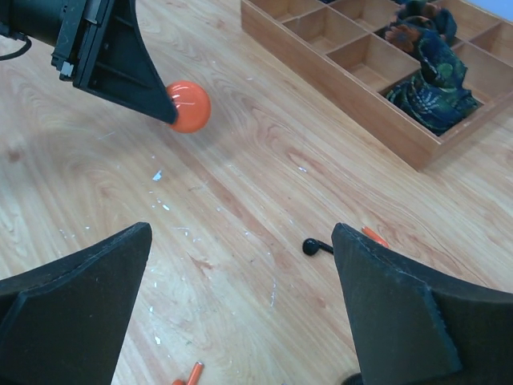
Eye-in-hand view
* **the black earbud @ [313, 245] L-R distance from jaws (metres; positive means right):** +0.061
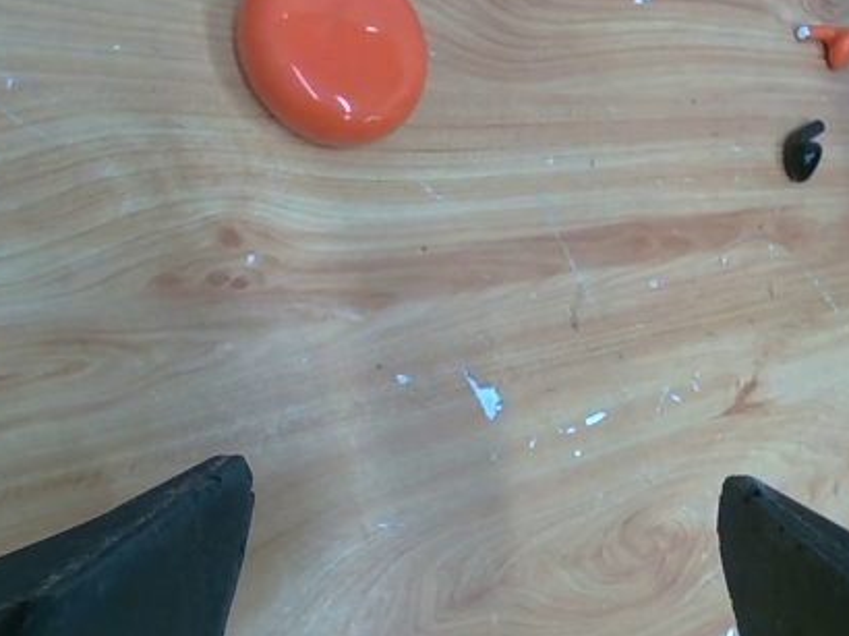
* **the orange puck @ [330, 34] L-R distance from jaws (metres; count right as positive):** -0.039
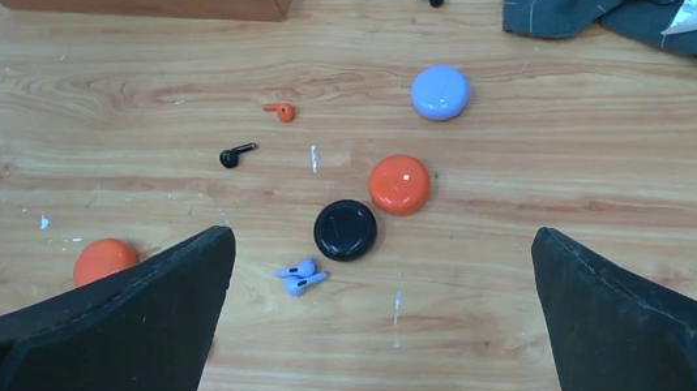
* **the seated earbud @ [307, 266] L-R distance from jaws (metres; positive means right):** -0.067
